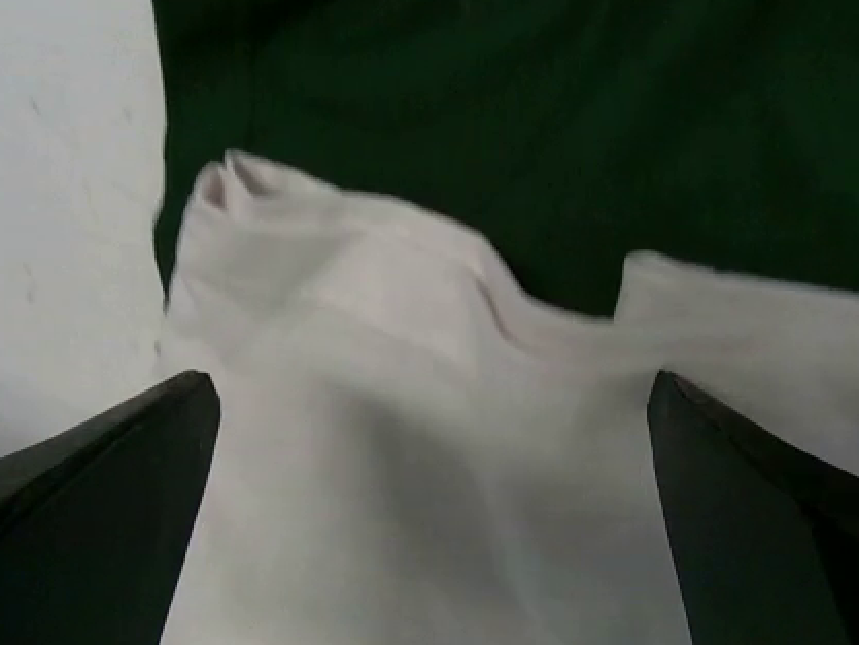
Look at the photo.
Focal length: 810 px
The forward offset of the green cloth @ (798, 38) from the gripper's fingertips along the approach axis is 7.1 cm.
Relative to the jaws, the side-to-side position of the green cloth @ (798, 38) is 7.7 cm right.
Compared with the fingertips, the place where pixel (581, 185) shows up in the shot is higher.
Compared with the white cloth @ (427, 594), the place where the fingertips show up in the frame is higher.
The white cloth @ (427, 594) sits 8.3 cm from the gripper's fingertips.
